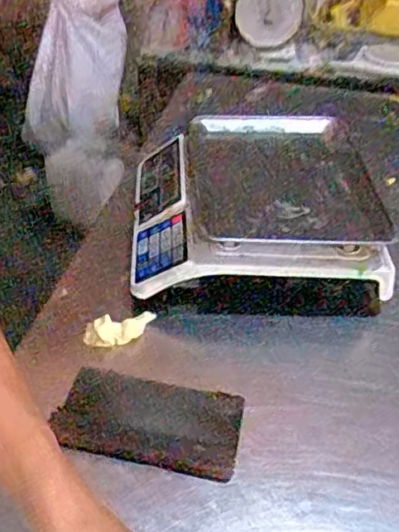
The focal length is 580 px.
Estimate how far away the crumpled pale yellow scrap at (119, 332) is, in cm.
74.0
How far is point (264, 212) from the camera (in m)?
0.795
